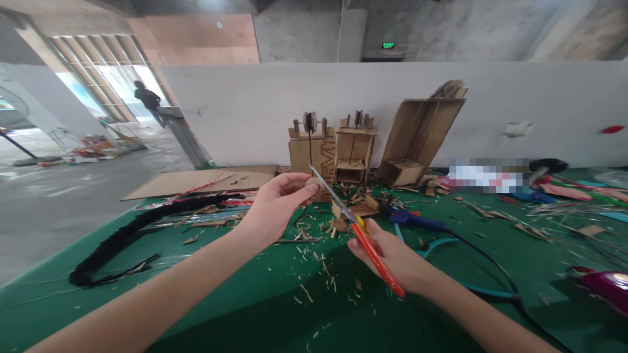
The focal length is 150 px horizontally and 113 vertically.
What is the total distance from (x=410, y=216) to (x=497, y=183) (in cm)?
38.0

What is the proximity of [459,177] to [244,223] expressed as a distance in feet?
2.168

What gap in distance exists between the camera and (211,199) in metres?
0.388

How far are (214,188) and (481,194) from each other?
31.62 inches

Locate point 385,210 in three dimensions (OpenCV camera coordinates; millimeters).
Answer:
(175, 108, 372)

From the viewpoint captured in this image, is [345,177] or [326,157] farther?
[345,177]

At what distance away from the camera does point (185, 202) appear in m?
0.369

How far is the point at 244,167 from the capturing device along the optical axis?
0.602 metres

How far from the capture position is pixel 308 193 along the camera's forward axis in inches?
8.36

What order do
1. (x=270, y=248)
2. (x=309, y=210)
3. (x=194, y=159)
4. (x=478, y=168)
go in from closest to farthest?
(x=270, y=248)
(x=309, y=210)
(x=478, y=168)
(x=194, y=159)

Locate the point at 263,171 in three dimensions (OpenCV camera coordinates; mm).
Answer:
(-178, -27, 562)

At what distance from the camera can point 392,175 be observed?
1.601 ft

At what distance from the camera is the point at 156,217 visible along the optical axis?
13.67 inches

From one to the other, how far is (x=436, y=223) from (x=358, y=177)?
0.250 m

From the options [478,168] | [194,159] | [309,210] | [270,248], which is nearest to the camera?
[270,248]

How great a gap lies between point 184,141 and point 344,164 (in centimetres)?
55.1

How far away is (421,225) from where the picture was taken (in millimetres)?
324

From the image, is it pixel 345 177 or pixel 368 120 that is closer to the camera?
pixel 368 120

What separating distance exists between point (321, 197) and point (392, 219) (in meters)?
0.170

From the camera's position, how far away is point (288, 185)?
239mm

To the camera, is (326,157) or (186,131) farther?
(186,131)

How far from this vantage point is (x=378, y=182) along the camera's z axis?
0.513 m

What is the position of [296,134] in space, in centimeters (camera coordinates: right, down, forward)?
(-3.1, -10.6, 28.7)
